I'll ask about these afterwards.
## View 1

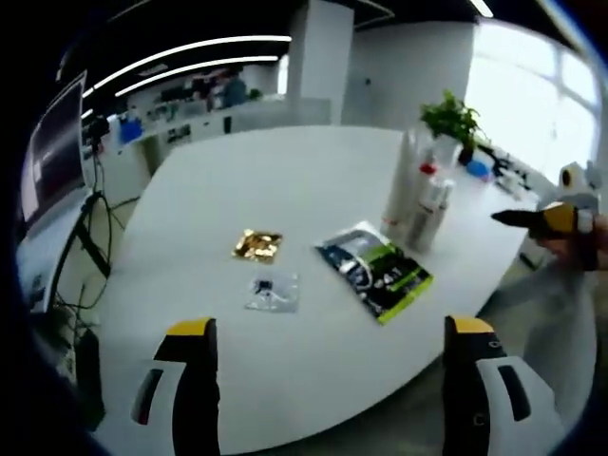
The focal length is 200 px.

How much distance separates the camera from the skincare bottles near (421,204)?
0.268 meters

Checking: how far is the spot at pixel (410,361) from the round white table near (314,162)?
0.553 meters

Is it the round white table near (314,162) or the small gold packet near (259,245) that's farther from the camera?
The round white table

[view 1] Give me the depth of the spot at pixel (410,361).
0.175 meters

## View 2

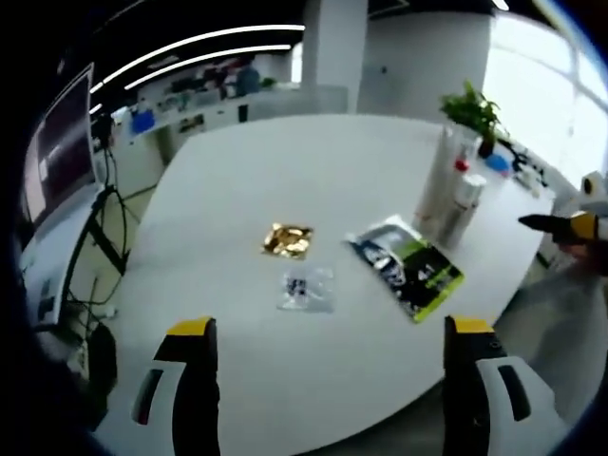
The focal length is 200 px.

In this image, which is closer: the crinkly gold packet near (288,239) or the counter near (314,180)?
The crinkly gold packet

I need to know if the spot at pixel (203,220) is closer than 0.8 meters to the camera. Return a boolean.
True

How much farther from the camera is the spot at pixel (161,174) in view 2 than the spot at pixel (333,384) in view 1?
1.605 meters

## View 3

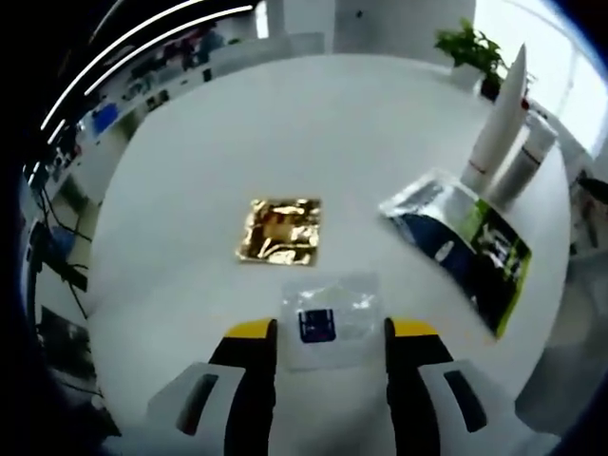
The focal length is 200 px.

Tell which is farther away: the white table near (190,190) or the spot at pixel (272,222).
The white table near (190,190)

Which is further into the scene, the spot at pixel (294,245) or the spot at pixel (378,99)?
The spot at pixel (378,99)

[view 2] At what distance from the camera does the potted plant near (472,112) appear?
0.645 meters

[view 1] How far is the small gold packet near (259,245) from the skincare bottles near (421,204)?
0.250 meters

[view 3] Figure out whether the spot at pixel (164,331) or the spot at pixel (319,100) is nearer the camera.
The spot at pixel (164,331)

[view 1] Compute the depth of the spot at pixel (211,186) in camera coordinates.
0.434 meters

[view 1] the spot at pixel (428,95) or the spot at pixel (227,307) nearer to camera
The spot at pixel (227,307)

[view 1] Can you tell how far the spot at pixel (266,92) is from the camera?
4.162 meters

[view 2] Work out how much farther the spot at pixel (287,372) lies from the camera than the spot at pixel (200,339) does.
0.088 meters

